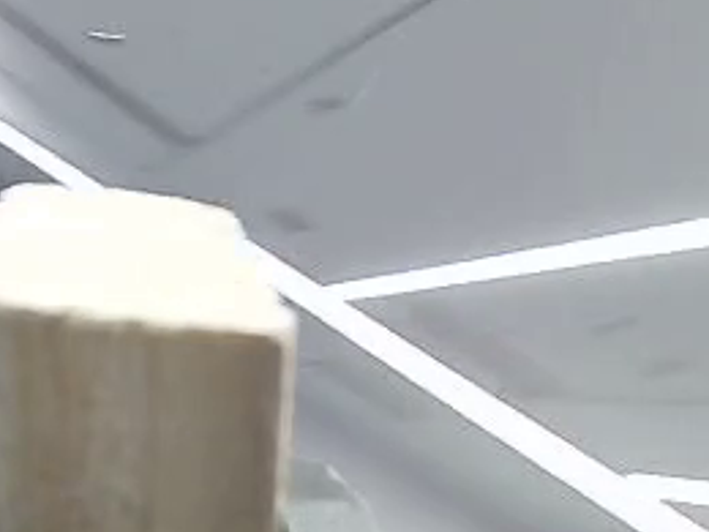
Input: Work out how far the surface at (355,516) is from the camera's viewpoint.
Output: 74 millimeters
Input: Looking at this photo, what's the depth of the surface at (184,451)?
Output: 59 millimeters
Input: distance camera the surface at (148,222)
Output: 71 millimeters
Input: Is the separation between the surface at (6,238) and the camera under 90 millimeters?
Output: yes
